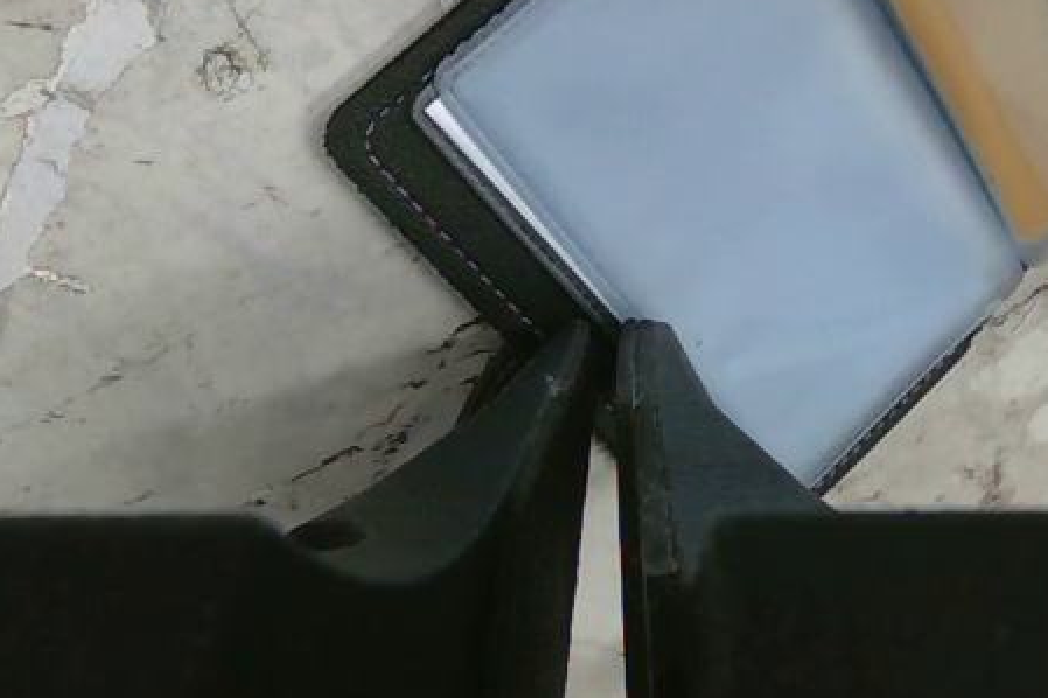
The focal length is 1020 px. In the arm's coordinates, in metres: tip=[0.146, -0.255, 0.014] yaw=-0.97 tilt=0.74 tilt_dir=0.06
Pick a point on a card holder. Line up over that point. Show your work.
Card holder: pixel (533, 274)
Spot straight below the gripper: (588, 326)
Error right in the picture ≈ -0.011 m
Error up in the picture ≈ 0.011 m
Picture right, in the arm's axes = (cos(yaw), sin(yaw)) = (cos(-0.97), sin(-0.97)) = (0.565, -0.825)
Picture up, in the arm's axes = (-sin(yaw), cos(yaw)) = (0.825, 0.565)
Move = error right × picture right + error up × picture up = -0.011 × (0.565, -0.825) + 0.011 × (0.825, 0.565) = (0.003, 0.015) m
New position = tip + move = (0.146, -0.255) + (0.003, 0.015) = (0.149, -0.240) m
Length of the move = √(0.003² + 0.015²) = 0.015 m
Lined up before moving (within 0.02 m)? 0.015 < 0.02, so yes
